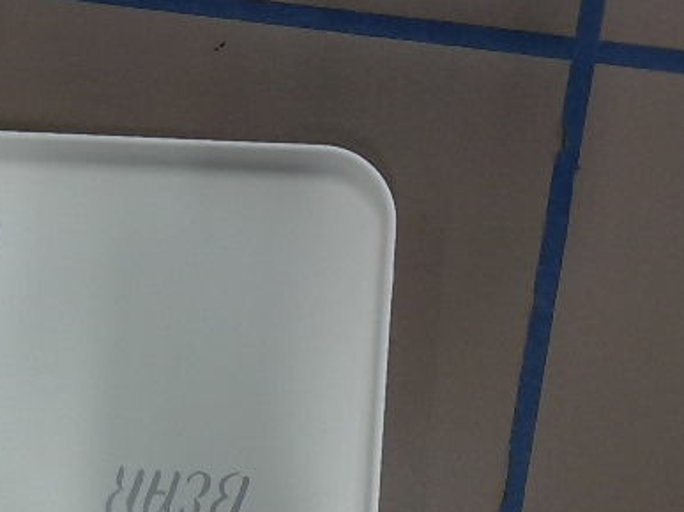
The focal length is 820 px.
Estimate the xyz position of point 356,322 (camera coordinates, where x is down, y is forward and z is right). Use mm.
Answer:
(30, 363, 6)

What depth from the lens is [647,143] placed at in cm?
36.7

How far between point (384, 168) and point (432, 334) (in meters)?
0.08

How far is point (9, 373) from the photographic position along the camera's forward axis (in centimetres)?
36.6

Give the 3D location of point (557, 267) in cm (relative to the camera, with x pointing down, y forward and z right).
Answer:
(0.5, 36.5, 9.4)

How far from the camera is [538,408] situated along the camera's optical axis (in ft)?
1.19

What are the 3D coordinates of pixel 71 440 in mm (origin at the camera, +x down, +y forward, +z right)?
(85, 365, -124)

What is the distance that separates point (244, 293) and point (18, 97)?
0.454 ft

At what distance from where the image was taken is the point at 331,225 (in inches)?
14.36

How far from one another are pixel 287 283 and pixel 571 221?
12.7cm

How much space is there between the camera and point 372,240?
364 mm

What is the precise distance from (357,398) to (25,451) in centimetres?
15.6

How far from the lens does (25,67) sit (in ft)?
1.22

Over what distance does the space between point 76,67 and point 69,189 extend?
56 millimetres

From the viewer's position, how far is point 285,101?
0.37m

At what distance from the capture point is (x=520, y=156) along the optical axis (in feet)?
1.20

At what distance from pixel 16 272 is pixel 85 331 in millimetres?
42

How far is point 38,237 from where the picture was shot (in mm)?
368
